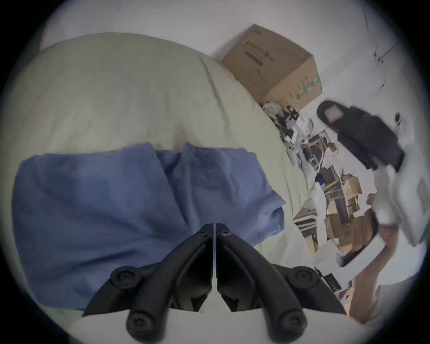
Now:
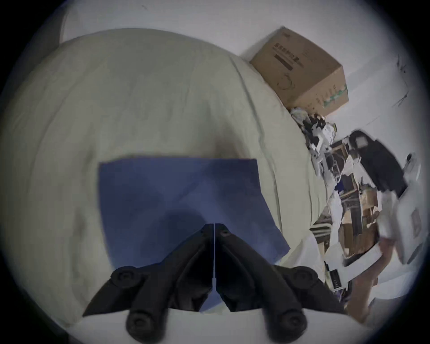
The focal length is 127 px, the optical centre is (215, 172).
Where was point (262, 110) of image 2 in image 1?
[229, 103]
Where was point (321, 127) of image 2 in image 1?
[294, 118]
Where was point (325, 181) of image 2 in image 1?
[304, 173]
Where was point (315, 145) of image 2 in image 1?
[290, 137]
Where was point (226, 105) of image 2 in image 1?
[188, 98]
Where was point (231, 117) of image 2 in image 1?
[192, 108]
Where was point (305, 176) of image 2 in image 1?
[281, 167]
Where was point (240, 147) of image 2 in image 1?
[200, 137]
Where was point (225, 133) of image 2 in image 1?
[183, 124]
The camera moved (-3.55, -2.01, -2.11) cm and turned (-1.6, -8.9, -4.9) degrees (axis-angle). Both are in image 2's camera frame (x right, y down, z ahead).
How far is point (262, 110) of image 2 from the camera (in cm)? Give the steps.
Match in image 1: (229, 103)
Lens distortion: too large to triangulate
Depth by eye ≈ 39.1 cm
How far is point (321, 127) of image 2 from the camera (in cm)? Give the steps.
Match in image 1: (294, 118)
Lens distortion: too large to triangulate
Depth by eye ≈ 52.8 cm
